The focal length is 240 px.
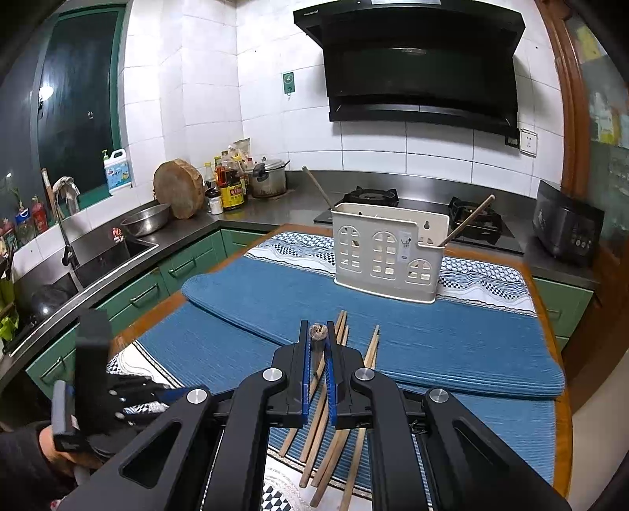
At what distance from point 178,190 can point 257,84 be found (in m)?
0.792

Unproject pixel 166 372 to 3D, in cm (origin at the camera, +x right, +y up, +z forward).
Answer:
(-22.3, -15.9, 29.4)

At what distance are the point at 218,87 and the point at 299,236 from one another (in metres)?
1.135

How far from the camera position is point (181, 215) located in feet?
3.490

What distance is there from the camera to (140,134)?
0.920m

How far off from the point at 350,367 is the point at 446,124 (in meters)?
1.108

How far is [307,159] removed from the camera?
1.237 meters

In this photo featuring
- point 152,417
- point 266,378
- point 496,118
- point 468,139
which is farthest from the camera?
point 468,139

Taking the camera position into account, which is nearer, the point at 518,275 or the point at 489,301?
the point at 489,301

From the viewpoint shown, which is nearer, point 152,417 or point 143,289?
point 152,417

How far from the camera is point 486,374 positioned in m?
0.230

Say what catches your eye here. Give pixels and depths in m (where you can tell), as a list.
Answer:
- stove [370,197]: 0.933 m
- chopstick [318,333]
- white slotted utensil holder [387,260]: 0.380 m

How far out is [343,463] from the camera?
184 mm

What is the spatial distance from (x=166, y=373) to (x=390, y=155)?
1180 mm

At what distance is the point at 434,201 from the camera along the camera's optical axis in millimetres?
1015

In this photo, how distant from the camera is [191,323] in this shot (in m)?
0.394

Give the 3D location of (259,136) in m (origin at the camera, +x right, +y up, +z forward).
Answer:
(-0.324, 0.793, 1.282)

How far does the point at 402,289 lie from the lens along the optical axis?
391 millimetres
